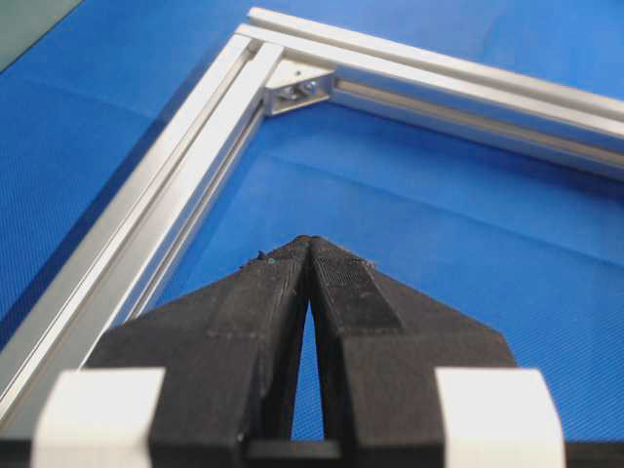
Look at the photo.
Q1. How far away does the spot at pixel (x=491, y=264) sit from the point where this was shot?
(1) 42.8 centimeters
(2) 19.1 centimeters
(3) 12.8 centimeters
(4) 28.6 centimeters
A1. (4)

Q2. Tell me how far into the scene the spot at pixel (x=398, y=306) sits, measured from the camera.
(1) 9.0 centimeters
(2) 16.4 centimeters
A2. (1)

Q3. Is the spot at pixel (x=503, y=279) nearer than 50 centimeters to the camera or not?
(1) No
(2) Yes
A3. (2)

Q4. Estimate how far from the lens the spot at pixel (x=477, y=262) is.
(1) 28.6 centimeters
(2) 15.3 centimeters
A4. (1)

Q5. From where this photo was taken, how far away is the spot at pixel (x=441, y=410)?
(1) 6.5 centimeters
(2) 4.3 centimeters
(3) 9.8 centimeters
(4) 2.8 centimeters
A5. (1)

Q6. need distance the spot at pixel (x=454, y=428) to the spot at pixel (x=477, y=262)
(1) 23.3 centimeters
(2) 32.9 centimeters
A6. (1)

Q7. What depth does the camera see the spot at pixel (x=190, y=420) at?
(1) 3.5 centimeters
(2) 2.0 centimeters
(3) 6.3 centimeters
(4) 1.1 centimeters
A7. (3)

